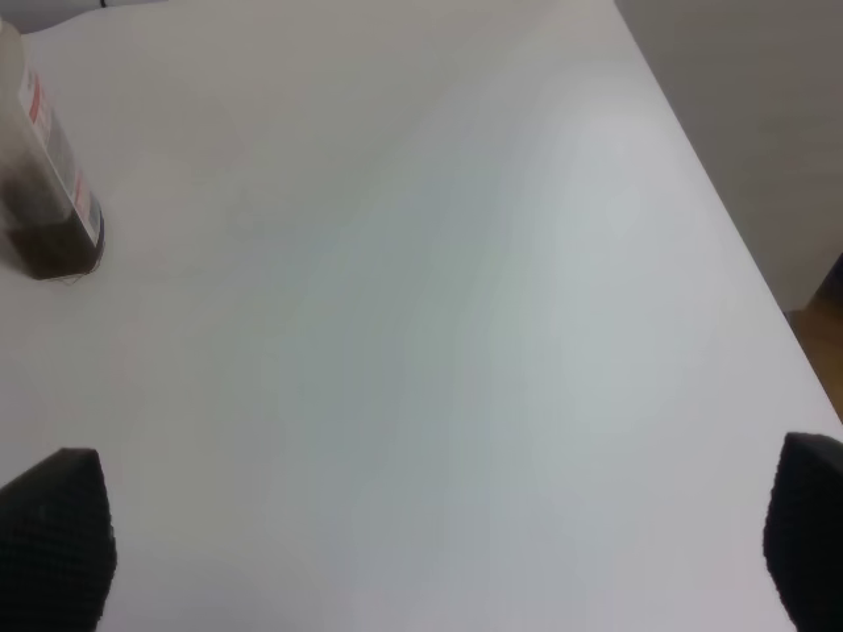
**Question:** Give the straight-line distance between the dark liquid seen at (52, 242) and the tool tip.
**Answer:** Approx. 37.8 centimeters.

